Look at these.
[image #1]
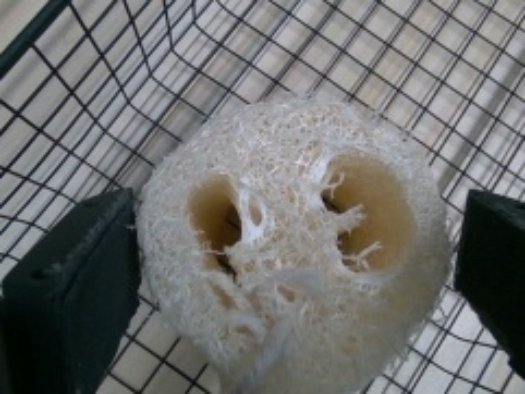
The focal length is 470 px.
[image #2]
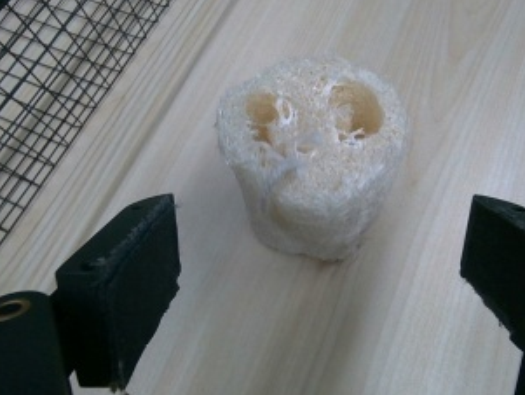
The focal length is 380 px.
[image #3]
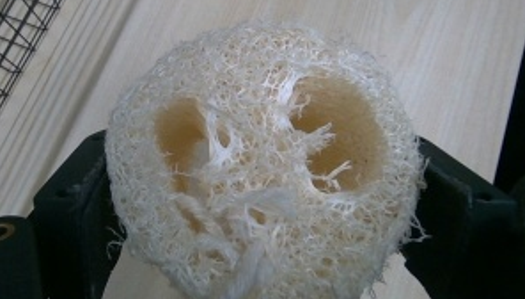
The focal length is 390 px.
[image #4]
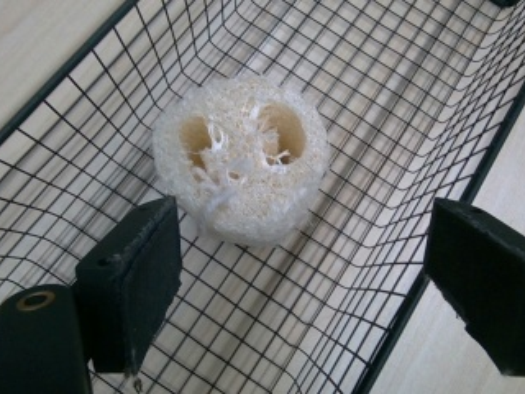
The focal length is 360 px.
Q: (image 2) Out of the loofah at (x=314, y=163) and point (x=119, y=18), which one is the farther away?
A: Point (x=119, y=18) lies farther out.
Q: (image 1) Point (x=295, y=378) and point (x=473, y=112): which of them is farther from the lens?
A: Point (x=473, y=112), I'd say.
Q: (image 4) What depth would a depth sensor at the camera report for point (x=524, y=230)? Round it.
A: Approximately 21 centimetres.
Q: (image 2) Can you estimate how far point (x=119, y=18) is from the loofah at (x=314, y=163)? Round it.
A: Around 20 centimetres.
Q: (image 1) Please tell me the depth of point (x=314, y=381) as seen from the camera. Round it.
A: Roughly 8 centimetres.
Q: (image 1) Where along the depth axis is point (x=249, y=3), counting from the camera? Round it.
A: Point (x=249, y=3) sits about 18 centimetres away.
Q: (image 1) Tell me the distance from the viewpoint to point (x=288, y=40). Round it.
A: Close to 18 centimetres.
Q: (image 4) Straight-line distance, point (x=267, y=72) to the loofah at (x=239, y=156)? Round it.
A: roughly 12 centimetres
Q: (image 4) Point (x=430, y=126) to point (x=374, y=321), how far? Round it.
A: Around 12 centimetres, point to point.
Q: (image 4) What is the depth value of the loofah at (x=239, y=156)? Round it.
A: Its depth is about 12 centimetres.
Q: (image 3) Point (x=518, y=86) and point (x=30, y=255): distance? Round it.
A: 39 centimetres or so.
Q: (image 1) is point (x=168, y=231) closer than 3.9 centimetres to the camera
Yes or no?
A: No
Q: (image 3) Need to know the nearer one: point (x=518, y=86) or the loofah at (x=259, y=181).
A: Closer: the loofah at (x=259, y=181)
